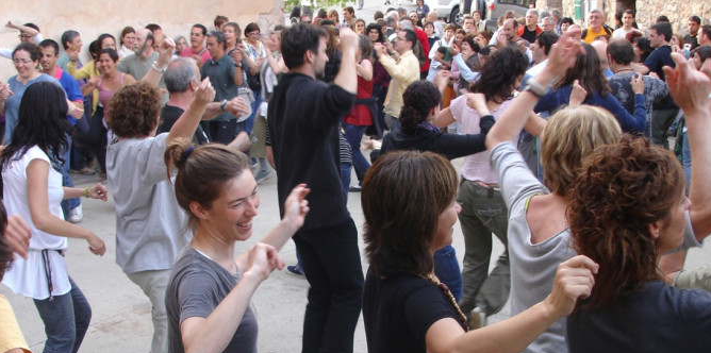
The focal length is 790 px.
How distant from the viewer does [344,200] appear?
404cm

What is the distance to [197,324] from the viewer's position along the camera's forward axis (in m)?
2.23

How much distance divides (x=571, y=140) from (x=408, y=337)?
3.37ft

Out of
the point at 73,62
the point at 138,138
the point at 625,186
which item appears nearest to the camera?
the point at 625,186

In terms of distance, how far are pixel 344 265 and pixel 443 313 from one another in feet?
6.06

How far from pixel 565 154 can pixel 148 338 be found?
3155 mm

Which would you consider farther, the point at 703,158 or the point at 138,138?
the point at 138,138

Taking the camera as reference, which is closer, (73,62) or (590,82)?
(590,82)

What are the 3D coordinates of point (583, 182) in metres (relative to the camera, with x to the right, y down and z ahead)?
(0.59, 0.02, 2.03)

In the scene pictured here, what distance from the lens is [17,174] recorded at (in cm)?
375

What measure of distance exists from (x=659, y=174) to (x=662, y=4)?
1871 cm

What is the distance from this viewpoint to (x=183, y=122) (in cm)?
360

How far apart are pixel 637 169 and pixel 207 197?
142 centimetres

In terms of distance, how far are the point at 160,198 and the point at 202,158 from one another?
4.09ft

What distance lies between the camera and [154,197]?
3884 millimetres

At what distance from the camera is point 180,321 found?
2.33 meters

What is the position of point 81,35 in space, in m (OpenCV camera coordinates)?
(-4.18, -2.15, 12.08)

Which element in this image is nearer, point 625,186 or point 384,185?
point 625,186

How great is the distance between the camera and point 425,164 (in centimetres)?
242

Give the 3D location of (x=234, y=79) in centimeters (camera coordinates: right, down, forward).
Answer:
(-144, -116, 944)

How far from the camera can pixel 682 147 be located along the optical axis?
7678 millimetres

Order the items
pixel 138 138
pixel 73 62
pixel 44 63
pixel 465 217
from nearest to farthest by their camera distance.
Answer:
pixel 138 138 < pixel 465 217 < pixel 44 63 < pixel 73 62

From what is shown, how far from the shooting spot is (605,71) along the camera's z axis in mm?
7162
